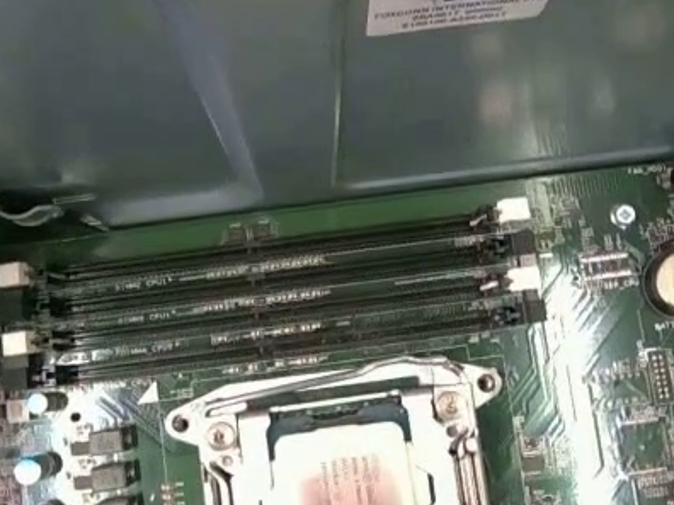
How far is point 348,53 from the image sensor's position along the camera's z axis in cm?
12.3

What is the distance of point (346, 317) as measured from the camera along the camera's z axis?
208mm

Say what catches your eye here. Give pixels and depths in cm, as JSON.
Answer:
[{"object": "case wall", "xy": [217, 79], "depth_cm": 12.8}]

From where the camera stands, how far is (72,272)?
20.7 centimetres

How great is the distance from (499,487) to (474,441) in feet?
0.059

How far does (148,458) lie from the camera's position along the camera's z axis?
7.89 inches

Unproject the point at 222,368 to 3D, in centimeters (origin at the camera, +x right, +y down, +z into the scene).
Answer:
(-3.5, 3.6, 20.5)

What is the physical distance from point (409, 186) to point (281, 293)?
0.052 meters

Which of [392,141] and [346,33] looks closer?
[346,33]

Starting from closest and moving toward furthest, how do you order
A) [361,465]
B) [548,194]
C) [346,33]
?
[346,33] < [361,465] < [548,194]

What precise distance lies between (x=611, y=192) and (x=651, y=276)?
29mm

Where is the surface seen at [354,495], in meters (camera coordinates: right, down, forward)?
(0.005, 0.071, 0.192)

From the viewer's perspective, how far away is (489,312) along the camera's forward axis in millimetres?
207

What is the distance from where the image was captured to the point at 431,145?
18.2 centimetres

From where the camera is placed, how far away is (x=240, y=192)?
0.675 ft

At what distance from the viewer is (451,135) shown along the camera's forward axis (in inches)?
6.93

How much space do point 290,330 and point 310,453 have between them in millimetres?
37

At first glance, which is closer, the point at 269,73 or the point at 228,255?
the point at 269,73
